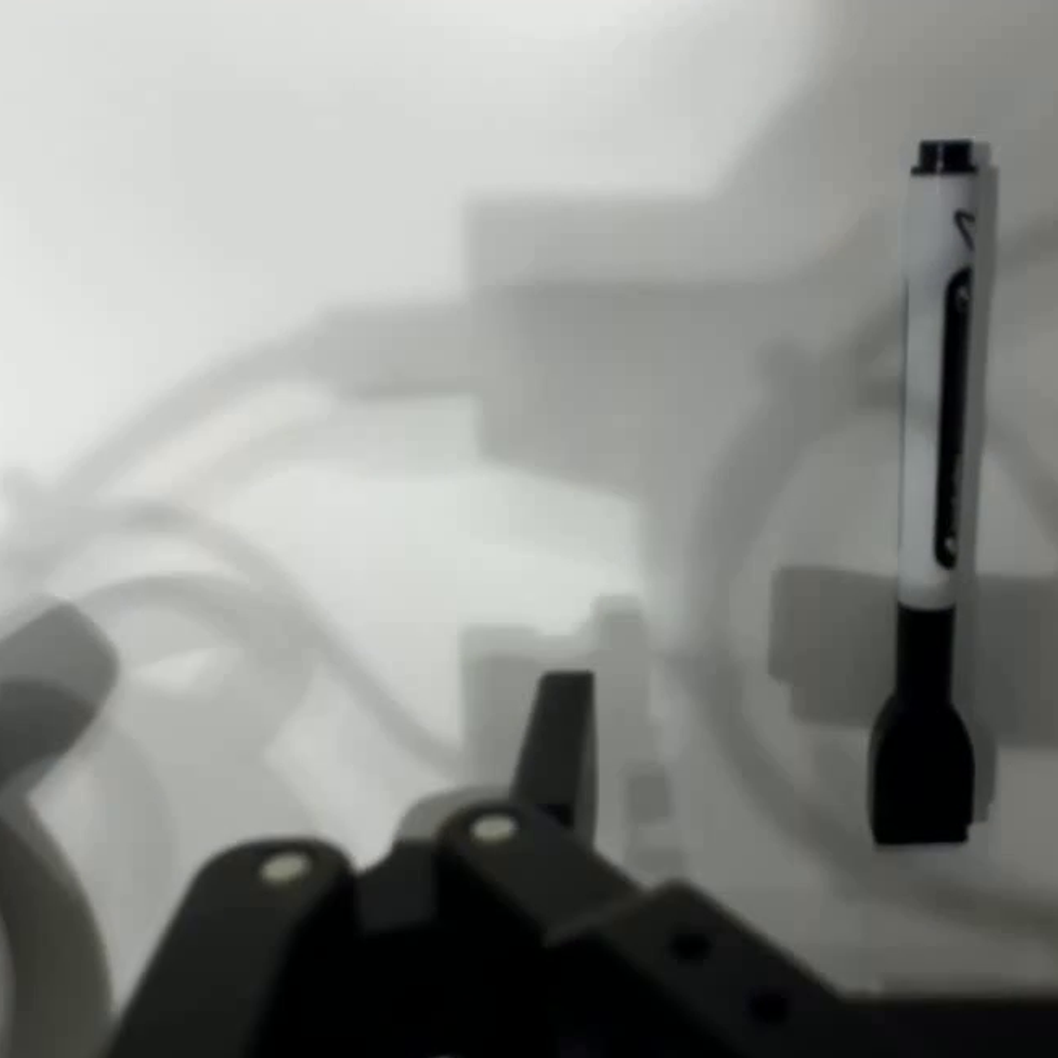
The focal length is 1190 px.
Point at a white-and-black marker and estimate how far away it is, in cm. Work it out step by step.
Position in the image: (919, 791)
Edge pixels: (921, 843), (928, 142)
Apparent size = sqrt((928 - 921)^2 + (843 - 142)^2) = 701 px
True size: about 12.7 cm
Depth = focal length * true size / apparent size = 1190 * 12.7 / 701 = 21.6 cm
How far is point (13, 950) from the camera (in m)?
0.241
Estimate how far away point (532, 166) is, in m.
0.192
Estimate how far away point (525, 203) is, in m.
0.194
